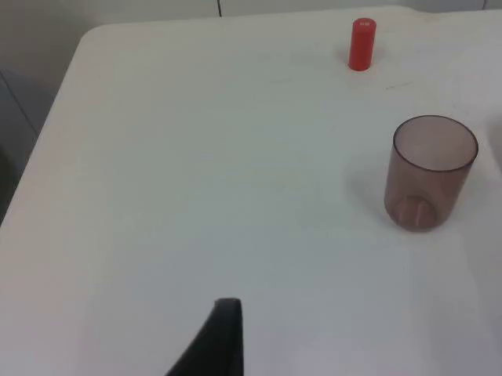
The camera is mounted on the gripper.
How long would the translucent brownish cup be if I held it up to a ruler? ~110 mm
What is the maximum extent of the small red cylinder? ~65 mm
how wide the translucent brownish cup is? ~66 mm
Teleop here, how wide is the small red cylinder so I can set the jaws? ~27 mm
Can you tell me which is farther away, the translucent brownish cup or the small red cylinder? the small red cylinder
